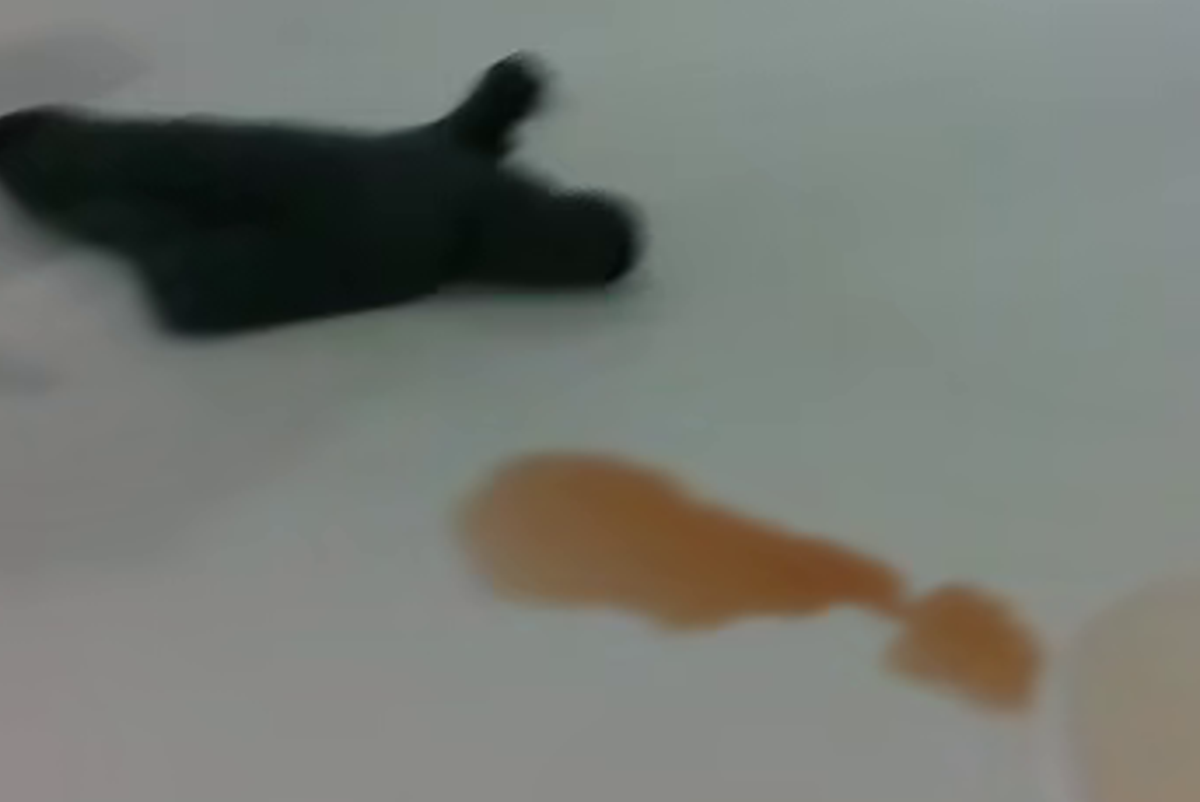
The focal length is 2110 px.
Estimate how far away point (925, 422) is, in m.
0.445
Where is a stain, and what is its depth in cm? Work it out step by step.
Location: (565, 530)
Edges: (468, 508), (1034, 636)
Apparent span = sqrt((1034 - 468)^2 + (636 - 508)^2) = 580 px
Real span: about 11.0 cm
Distance from the camera = focal length * real span / apparent span = 2110 * 11.0 / 580 = 40.0 cm
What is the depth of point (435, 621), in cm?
37.4
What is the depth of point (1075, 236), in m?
0.534
